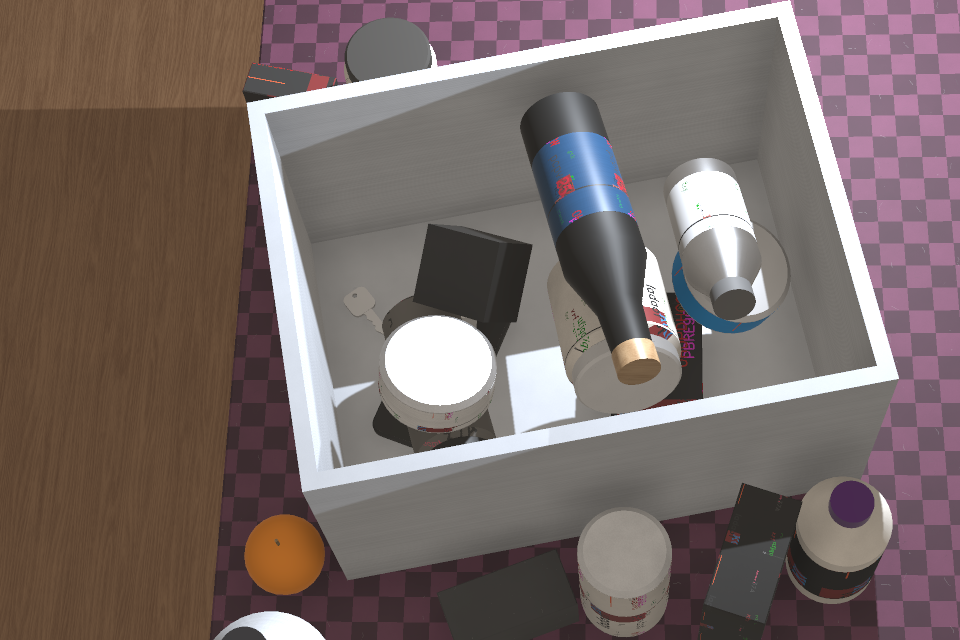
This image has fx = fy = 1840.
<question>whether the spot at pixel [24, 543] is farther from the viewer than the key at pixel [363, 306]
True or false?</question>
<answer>true</answer>
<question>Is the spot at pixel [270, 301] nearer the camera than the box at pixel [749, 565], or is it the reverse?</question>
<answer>the box at pixel [749, 565]</answer>
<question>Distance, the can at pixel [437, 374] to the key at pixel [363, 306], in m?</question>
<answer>0.20 metres</answer>
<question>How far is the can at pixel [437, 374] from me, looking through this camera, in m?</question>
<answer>1.31 metres</answer>
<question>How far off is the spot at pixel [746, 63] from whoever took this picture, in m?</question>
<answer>1.38 metres</answer>
